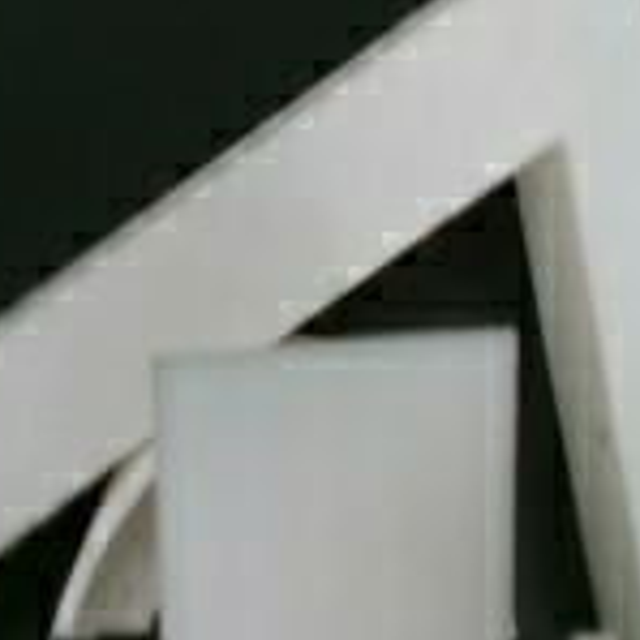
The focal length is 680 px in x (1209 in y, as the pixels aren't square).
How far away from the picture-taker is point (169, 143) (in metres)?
0.15

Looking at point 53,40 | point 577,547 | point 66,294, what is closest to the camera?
point 66,294

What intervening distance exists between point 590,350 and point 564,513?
38mm

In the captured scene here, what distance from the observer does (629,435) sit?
134 mm

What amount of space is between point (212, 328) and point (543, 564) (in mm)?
92

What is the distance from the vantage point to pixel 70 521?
0.15 metres

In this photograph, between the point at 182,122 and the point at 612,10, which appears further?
the point at 182,122

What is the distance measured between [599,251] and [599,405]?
0.064ft

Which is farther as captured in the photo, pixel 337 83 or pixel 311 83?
pixel 311 83

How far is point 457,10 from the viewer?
0.400ft

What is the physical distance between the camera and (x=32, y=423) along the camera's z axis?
4.79 inches

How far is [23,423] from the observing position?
121 mm

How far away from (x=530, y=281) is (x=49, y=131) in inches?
4.28

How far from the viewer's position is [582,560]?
0.551 ft

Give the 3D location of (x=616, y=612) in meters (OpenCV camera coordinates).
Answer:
(0.066, 0.037, 0.155)

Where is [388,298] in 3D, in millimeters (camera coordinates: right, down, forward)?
(16, -3, 155)

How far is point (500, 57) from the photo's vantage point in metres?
0.12

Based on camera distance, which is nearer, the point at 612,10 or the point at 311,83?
the point at 612,10

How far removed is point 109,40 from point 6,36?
21 mm

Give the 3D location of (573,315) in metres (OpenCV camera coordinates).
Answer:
(0.051, 0.000, 0.140)

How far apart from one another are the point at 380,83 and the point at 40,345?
0.218ft

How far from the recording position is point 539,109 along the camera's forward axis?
125mm

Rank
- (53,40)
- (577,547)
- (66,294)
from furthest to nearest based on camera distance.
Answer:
1. (577,547)
2. (53,40)
3. (66,294)
